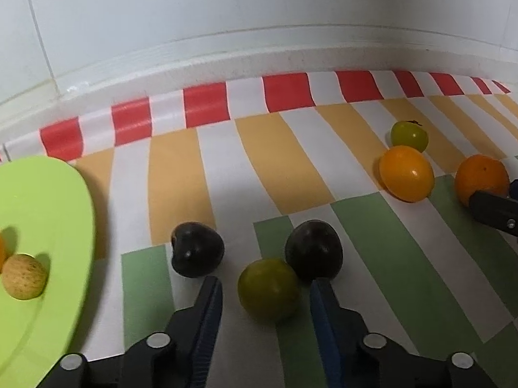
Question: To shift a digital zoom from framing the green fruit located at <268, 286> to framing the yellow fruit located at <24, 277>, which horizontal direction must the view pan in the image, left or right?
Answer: left

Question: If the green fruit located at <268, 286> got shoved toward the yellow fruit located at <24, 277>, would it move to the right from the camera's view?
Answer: no

